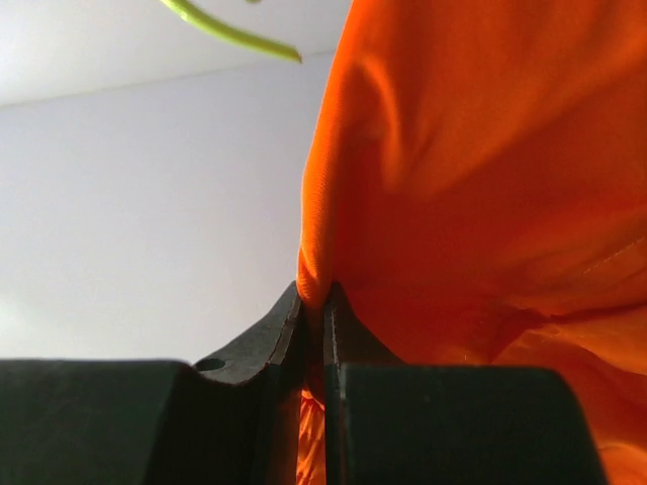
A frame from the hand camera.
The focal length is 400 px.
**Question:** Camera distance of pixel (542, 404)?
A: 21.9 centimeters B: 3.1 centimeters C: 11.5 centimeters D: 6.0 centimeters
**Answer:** B

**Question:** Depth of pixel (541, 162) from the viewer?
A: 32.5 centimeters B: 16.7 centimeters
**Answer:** B

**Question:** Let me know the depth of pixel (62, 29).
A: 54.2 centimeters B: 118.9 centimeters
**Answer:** A

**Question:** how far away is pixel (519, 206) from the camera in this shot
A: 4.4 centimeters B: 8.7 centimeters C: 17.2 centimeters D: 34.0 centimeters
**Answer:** C

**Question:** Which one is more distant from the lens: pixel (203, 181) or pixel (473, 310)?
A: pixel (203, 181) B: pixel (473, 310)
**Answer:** A

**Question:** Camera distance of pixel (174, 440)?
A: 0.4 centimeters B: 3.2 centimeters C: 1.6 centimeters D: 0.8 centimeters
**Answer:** B

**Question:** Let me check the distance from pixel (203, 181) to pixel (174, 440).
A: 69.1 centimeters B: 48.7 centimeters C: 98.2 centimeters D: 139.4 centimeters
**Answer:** A

